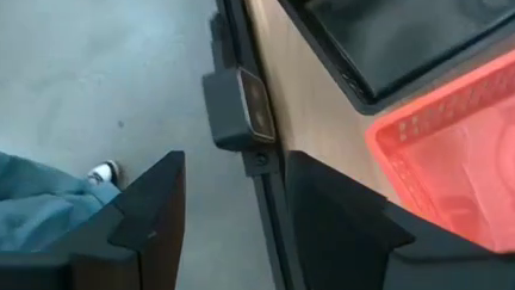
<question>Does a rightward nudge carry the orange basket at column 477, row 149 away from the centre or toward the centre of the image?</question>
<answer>away from the centre</answer>
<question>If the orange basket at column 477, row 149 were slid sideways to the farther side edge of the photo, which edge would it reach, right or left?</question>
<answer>left</answer>
